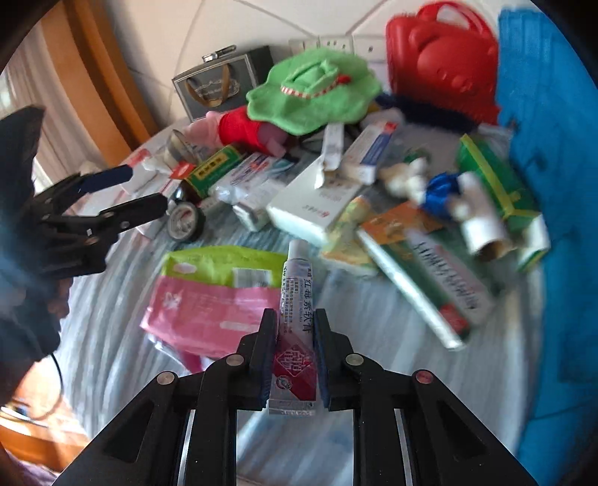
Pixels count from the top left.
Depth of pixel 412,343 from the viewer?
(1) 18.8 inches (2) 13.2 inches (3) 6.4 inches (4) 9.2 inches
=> 3
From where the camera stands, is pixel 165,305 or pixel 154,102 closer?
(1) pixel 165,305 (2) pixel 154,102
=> 1
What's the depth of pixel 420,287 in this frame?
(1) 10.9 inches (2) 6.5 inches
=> 2
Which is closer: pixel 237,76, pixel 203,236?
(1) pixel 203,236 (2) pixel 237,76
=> 1
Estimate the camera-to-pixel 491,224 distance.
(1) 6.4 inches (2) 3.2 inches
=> 1
